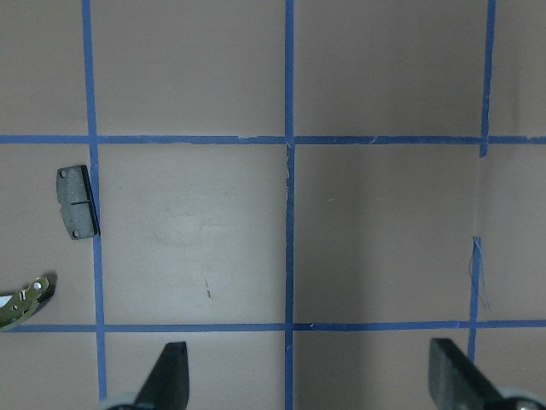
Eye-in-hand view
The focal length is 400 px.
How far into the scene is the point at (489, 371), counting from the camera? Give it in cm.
52.6 centimetres

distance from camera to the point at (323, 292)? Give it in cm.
50.8 centimetres

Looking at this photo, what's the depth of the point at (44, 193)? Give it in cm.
48.6 centimetres

